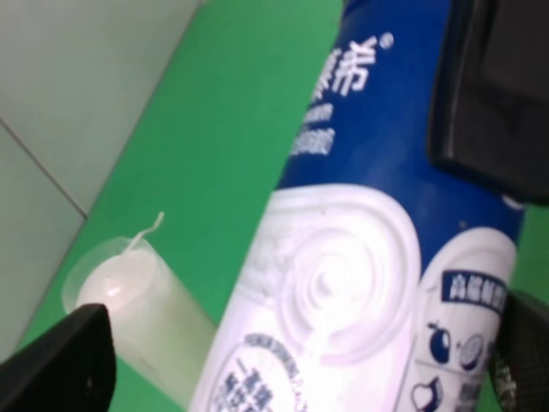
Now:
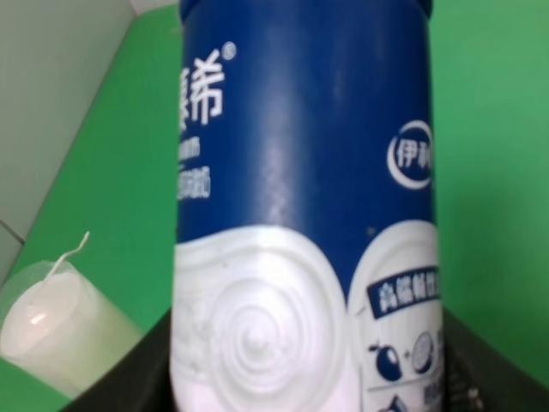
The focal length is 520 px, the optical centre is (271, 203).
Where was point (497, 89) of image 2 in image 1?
out of view
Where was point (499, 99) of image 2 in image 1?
out of view
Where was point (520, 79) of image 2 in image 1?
out of view
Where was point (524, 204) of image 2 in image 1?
out of view
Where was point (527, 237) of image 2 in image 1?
out of view
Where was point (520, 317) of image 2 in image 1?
out of view
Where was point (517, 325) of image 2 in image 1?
out of view
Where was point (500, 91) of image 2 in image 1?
out of view
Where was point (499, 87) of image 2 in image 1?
out of view
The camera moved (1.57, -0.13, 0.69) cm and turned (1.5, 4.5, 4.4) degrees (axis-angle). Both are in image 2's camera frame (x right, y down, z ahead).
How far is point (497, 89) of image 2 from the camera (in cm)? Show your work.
Same point in image 1: out of view, so can't triangulate
Depth by eye ≈ 31.8 cm
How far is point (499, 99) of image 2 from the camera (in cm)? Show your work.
Same point in image 1: out of view, so can't triangulate
Depth by eye ≈ 31.4 cm
